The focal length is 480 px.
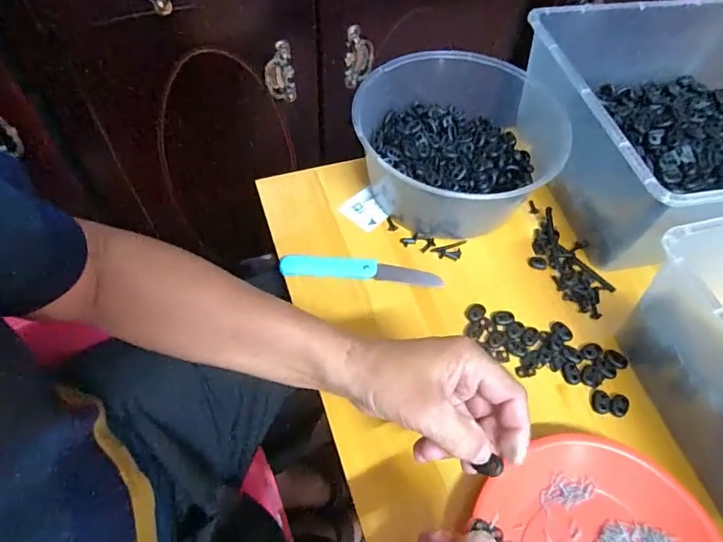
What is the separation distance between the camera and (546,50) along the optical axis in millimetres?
532

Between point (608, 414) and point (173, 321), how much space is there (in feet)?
1.268

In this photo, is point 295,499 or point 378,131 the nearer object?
point 378,131

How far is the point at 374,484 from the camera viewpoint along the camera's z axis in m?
0.398

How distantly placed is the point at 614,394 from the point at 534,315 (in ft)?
0.329

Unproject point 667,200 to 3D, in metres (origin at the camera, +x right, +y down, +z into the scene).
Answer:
(0.256, -0.059, 0.399)

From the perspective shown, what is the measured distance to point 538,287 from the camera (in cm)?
51.0

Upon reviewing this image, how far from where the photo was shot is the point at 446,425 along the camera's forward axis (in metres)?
0.296

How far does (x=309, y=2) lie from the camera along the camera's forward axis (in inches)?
23.15

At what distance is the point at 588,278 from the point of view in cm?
51.5

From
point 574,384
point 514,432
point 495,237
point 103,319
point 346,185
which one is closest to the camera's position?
point 514,432

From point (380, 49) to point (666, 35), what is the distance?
0.374m

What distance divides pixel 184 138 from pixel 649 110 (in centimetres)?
60.7

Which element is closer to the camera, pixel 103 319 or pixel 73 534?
pixel 73 534

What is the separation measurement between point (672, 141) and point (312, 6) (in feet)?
1.481

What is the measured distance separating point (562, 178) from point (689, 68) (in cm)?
27.8

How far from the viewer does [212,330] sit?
35.5cm

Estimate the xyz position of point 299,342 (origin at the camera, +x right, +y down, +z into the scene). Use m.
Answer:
(-0.044, 0.051, 0.340)

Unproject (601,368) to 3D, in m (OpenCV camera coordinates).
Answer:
(0.230, 0.094, 0.458)

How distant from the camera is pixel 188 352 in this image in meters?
0.371

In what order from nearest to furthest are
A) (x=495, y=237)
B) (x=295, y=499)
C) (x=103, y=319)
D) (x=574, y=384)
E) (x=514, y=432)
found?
1. (x=514, y=432)
2. (x=103, y=319)
3. (x=574, y=384)
4. (x=495, y=237)
5. (x=295, y=499)

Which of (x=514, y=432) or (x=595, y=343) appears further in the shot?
(x=595, y=343)

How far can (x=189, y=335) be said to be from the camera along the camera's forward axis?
1.180 feet
